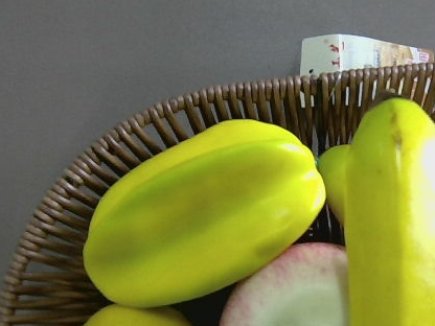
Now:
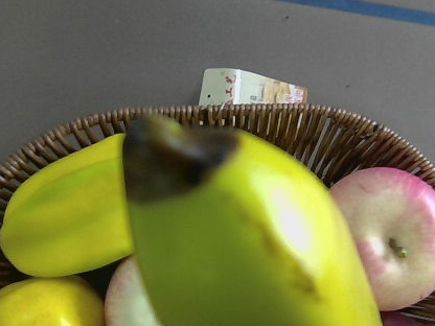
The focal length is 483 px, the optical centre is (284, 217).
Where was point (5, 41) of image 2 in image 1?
[66, 25]
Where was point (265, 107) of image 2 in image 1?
[396, 70]
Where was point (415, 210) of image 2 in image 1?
out of view
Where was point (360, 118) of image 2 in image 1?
out of view
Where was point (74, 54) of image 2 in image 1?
[146, 34]
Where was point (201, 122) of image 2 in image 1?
[312, 98]
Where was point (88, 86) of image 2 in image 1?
[164, 70]
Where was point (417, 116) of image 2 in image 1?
out of view
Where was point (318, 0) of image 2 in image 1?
out of view
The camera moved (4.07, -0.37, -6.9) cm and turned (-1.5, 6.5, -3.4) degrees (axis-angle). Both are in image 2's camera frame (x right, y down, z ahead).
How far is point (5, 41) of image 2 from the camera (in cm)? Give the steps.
Match in image 1: (66, 25)
Lens distortion: small
With the camera's turn undone = (66, 25) rotated by (1.5, -6.5, 3.4) degrees = (7, -17)
Parallax in y = -17 - 41 = -58 px
Pixels from centre = -17 - 217 = -234 px
Depth = (focal length * move down - pixels from centre * move ahead) / parallax = (483 * (-0.37) - (-234) * (-6.9)) / (-58) = (-178.71 - 1614.6) / (-58) = -1793.31 / (-58) = 30.9 cm
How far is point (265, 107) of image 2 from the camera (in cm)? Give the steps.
Match in image 1: (396, 70)
Lens distortion: small
With the camera's turn undone = (396, 70) rotated by (1.5, -6.5, 3.4) degrees = (349, 64)
Parallax in x = 349 - 265 = 84 px
Pixels from centre = 349 - 284 = 65 px
Depth = (focal length * move right - pixels from centre * move ahead) / parallax = (483 * 4.07 - 65 * (-6.9)) / 84 = (1965.81 - (-448.5)) / 84 = 2414.31 / 84 = 28.7 cm
